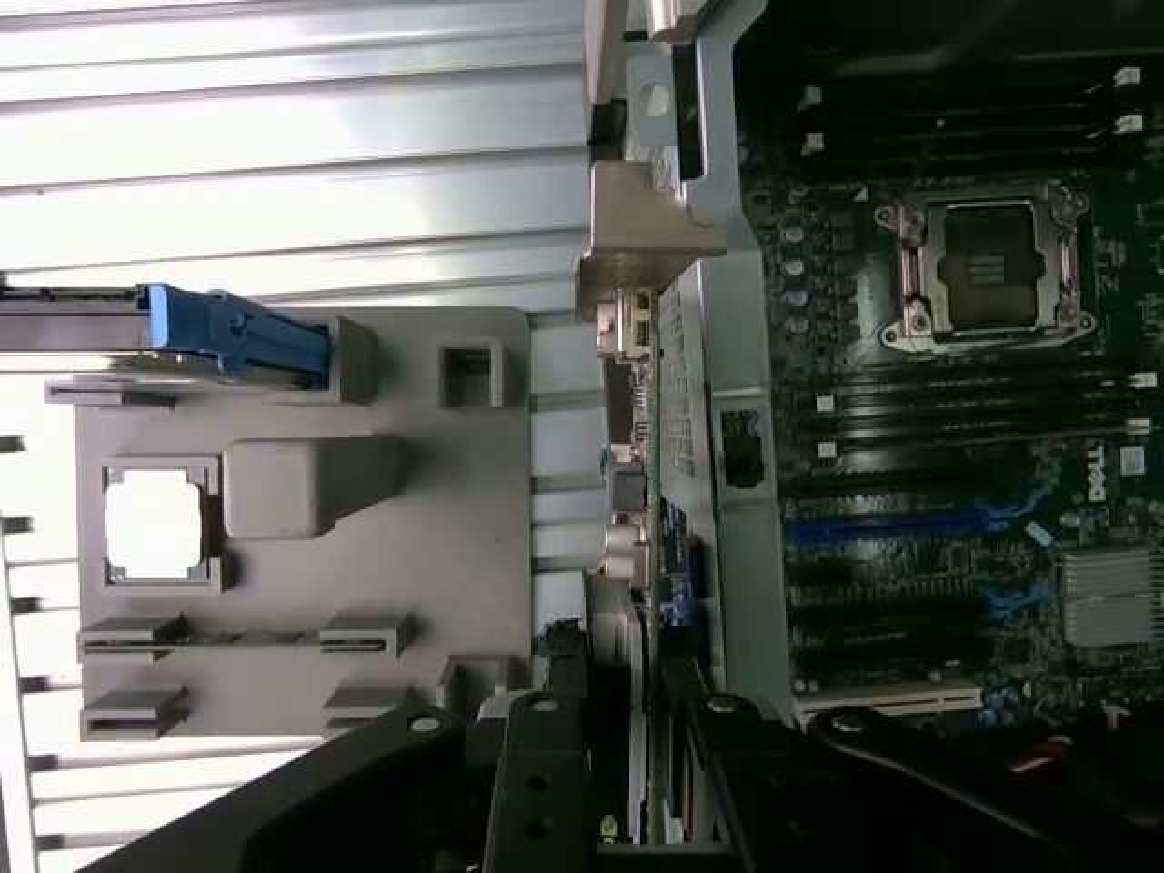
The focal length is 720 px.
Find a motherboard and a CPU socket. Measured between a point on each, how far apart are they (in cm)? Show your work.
Motherboard: pixel (959, 235), depth: about 32.9 cm
CPU socket: pixel (988, 259), depth: about 32.9 cm
Difference across the image: about 1.7 cm
Depth difference = 32.9 - 32.9 = 0.0 cm
Straight-line distance = sqrt(difference across the image^2 + depth difference^2) = sqrt(1.7^2 + 0.0^2) = 1.7 cm
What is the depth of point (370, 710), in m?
0.326
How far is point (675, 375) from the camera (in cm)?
22.9
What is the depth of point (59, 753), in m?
0.356
